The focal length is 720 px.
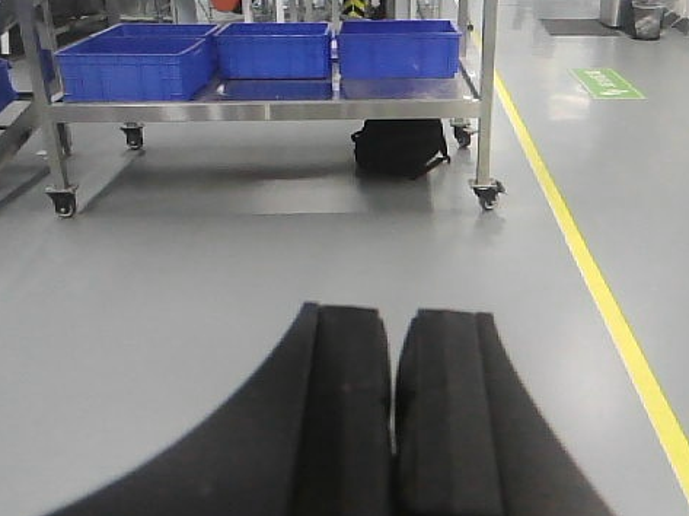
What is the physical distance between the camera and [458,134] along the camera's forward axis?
2.935 meters

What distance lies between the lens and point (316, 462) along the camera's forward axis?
0.084 m

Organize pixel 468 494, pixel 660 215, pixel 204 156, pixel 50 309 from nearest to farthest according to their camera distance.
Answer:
pixel 468 494, pixel 50 309, pixel 660 215, pixel 204 156

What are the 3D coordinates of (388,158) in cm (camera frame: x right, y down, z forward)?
(16.1, -36.8, 263.5)

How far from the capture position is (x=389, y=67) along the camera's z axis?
253.4 centimetres

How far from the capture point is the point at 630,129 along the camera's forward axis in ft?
10.301

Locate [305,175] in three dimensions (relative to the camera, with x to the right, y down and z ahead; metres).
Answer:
(-0.146, -0.307, 2.681)

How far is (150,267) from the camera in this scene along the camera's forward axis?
2.081 meters

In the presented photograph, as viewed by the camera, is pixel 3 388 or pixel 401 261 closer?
pixel 3 388

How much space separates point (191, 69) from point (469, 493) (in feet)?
7.911

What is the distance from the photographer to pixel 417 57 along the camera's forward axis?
252.4 centimetres

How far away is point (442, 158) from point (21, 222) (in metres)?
1.478

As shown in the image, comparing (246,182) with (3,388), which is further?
(246,182)

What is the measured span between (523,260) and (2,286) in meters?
1.437

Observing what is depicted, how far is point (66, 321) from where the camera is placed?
1.847m

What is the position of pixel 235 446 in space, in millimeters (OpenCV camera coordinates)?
(-12, 20, 81)

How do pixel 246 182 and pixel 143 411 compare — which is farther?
pixel 246 182

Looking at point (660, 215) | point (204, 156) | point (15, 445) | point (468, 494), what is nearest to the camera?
point (468, 494)

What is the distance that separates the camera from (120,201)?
2.499 m

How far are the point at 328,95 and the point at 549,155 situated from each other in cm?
103.0

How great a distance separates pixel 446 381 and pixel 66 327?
1.862m

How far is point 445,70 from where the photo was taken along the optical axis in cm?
254.3

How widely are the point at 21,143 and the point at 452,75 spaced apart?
156.0 centimetres
